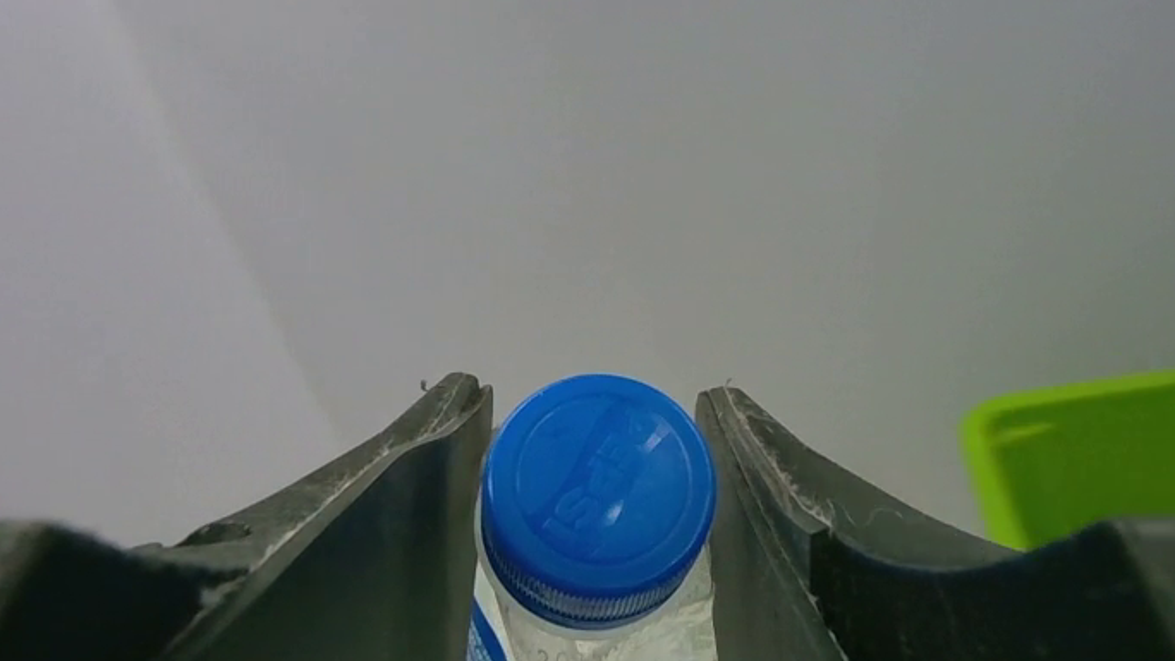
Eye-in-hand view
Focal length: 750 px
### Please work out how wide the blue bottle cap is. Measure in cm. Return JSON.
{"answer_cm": 3.2}

